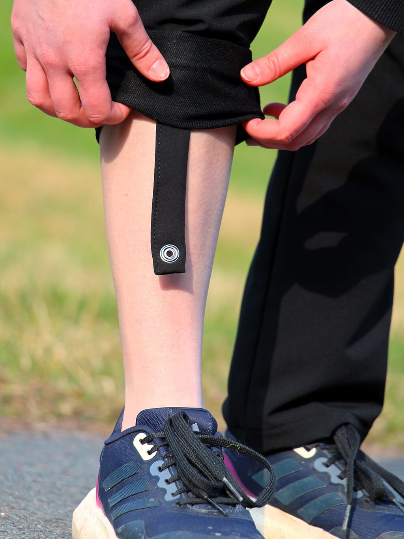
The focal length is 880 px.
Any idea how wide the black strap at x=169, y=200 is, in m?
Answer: Just about 0.026 metres.
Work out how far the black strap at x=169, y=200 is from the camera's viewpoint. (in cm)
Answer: Somewhere near 72.5 centimetres.
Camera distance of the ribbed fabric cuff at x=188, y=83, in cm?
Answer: It's 71.7 centimetres away.
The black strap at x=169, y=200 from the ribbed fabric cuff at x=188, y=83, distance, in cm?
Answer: 9.6 centimetres or so.
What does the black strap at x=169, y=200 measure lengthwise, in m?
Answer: I'd put the black strap at x=169, y=200 at 0.120 metres.
